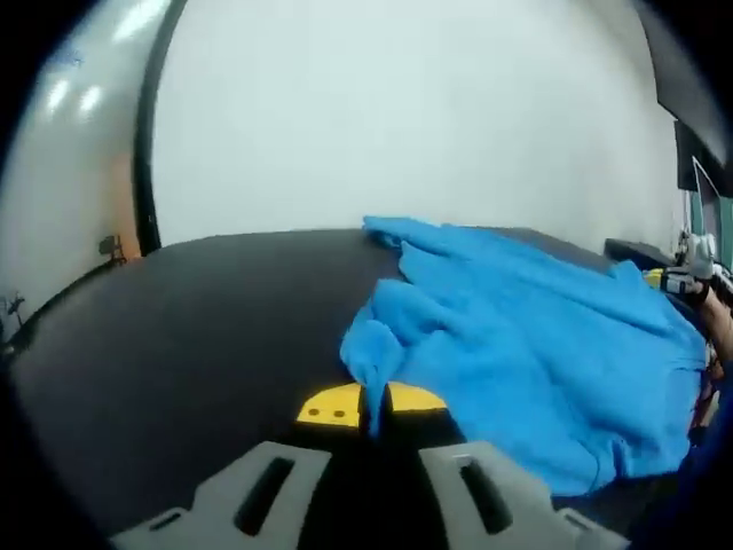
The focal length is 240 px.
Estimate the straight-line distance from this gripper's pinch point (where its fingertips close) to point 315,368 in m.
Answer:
0.041

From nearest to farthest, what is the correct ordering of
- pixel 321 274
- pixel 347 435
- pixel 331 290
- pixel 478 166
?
pixel 347 435 → pixel 331 290 → pixel 321 274 → pixel 478 166

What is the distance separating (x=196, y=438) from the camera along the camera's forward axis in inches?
3.15

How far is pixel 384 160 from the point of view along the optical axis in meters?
0.574

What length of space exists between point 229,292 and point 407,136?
21.91 inches

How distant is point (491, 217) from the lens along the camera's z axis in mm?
686

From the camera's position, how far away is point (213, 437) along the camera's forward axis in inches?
3.33

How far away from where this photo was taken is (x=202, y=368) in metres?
0.131

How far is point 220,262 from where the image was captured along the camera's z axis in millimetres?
347

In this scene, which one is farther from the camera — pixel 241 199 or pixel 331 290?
pixel 241 199

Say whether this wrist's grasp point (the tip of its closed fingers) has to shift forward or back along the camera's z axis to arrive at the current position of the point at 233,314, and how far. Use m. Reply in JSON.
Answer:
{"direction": "forward", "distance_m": 0.078}

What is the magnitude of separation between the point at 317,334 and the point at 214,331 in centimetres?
9.4

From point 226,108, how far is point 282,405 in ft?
2.240

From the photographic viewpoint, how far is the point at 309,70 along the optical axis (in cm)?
44.1

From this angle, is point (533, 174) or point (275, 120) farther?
point (533, 174)

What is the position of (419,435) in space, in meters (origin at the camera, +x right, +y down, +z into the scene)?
(0.016, 0.052, 0.064)

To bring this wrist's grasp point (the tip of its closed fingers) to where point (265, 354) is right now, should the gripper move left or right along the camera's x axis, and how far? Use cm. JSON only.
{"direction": "left", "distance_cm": 7.3}

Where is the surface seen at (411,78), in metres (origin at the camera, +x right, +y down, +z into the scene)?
(0.111, -0.532, 0.490)

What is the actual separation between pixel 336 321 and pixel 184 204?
620 mm

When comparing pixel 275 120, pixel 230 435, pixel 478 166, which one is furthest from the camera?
pixel 478 166

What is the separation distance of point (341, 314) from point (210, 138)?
2.003 ft

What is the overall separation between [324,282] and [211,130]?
22.11 inches

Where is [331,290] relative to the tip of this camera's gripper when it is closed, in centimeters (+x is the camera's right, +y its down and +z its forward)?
(-3.9, -3.4, 13.2)

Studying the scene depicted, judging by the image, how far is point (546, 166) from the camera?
645mm

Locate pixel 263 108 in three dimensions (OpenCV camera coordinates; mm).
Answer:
(-270, -421, 461)

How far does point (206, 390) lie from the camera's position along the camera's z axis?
11.4cm

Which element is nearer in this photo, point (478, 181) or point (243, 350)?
point (243, 350)
